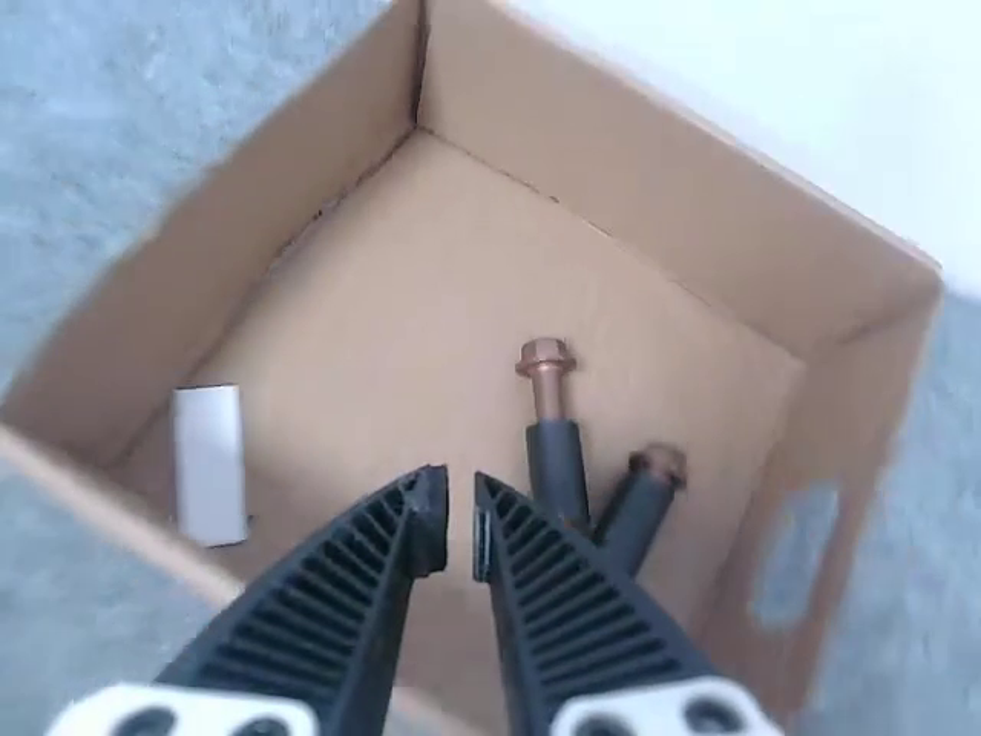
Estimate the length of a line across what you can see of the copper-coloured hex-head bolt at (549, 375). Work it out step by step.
Real span ≈ 2.5 cm
Edges: (534, 339), (563, 406)
Span in pixels = √((563 − 534)² + (406 − 339)²) = 73 px
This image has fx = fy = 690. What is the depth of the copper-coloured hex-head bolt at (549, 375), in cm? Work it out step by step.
Depth = focal length × real span / span in pixels = 690 × 2.5 / 73 = 23.6 cm
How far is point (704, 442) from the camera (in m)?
0.253
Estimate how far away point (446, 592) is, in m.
0.217
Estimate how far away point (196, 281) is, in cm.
20.0
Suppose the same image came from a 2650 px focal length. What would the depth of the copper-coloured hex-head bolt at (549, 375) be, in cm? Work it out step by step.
Depth = focal length × real span / span in pixels = 2650 × 2.5 / 73 = 90.8 cm
